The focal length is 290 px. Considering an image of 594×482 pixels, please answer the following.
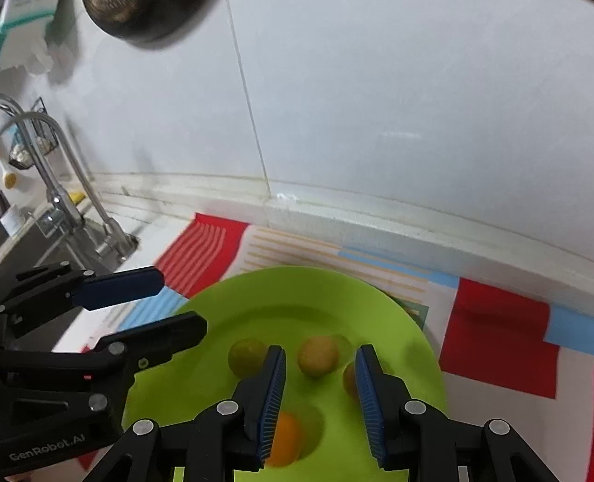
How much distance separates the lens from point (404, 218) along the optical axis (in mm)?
216

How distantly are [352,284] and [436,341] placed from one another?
0.251ft

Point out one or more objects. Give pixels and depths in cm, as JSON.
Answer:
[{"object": "tan rough-skinned fruit", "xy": [319, 355], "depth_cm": 16.9}, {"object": "round lime-green plastic plate", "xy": [363, 292], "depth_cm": 20.3}]

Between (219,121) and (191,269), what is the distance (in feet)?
0.484

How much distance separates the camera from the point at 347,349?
0.183 metres

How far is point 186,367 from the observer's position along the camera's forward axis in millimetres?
189

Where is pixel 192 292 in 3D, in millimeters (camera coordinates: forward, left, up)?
(256, 100, -47)

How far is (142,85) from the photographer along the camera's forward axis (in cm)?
26.1

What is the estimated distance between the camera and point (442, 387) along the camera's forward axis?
0.136 metres

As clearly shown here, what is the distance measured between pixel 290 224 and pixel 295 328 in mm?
102

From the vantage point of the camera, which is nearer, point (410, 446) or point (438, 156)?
point (410, 446)

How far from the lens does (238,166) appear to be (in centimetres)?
27.9

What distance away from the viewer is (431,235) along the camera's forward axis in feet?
0.668

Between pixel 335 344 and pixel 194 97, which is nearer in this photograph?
pixel 335 344

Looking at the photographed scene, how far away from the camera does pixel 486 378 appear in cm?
14.8

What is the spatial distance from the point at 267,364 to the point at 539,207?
19.8cm

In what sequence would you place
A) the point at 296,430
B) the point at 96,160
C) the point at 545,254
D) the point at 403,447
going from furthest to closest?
1. the point at 96,160
2. the point at 545,254
3. the point at 296,430
4. the point at 403,447

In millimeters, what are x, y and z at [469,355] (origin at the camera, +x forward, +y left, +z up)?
(163, -121, -78)
